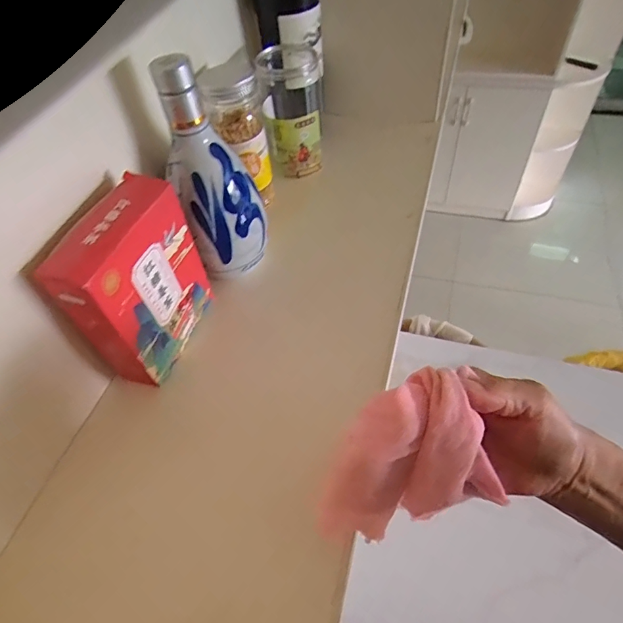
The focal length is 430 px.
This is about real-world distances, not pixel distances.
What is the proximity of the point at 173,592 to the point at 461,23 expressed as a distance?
0.953m

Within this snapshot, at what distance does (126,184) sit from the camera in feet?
1.063

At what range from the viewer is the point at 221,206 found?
377mm

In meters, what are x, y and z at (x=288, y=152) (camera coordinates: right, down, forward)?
(-0.029, -0.195, 0.524)

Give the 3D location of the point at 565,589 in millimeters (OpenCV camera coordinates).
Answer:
(480, 526, 808)

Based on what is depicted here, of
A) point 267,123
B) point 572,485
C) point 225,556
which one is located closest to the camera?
point 572,485

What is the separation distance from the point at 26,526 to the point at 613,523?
0.434m

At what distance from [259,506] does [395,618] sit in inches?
21.40

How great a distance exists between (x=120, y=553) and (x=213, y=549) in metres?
0.081

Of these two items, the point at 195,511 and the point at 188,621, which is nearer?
the point at 188,621

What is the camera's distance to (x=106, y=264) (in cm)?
28.2

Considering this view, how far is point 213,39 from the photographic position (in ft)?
1.458

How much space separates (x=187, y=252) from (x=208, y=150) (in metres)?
0.087

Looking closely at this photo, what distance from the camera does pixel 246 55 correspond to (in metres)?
0.507

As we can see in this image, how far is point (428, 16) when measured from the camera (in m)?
0.536

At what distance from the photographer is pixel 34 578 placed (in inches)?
12.95

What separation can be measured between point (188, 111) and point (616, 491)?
1.332ft

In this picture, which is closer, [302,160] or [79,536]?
[79,536]

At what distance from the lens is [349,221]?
868 mm

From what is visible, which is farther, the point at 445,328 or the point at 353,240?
the point at 445,328

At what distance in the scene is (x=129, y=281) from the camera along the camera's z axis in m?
0.310

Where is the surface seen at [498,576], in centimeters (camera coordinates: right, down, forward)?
(36.3, 51.4, 83.0)

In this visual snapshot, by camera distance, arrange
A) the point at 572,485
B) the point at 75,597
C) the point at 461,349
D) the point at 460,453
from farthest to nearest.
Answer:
the point at 461,349, the point at 75,597, the point at 572,485, the point at 460,453
